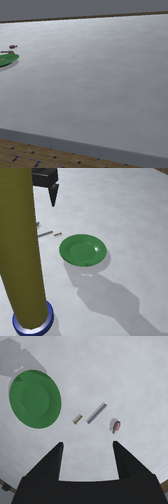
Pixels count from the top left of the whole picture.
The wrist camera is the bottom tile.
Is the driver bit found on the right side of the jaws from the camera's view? yes
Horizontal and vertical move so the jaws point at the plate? 0.130 m left and 0.026 m up
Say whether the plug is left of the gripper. no
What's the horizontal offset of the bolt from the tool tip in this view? 0.023 m left
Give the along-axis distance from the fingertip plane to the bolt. ~0.127 m
